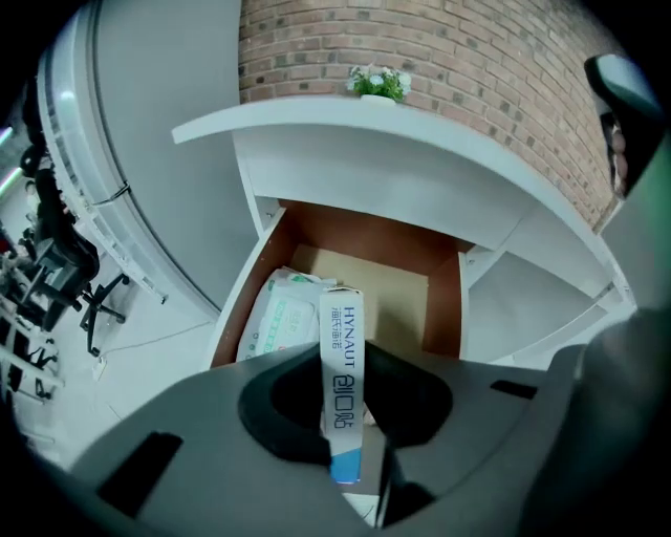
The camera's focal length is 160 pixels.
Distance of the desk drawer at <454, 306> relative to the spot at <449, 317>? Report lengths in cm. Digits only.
1.7
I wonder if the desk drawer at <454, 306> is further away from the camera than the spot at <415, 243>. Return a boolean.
False
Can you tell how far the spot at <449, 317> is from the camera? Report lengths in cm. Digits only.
18.8
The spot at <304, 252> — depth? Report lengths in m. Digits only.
0.327
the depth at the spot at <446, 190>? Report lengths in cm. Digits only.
11.7
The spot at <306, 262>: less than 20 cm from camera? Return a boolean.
False
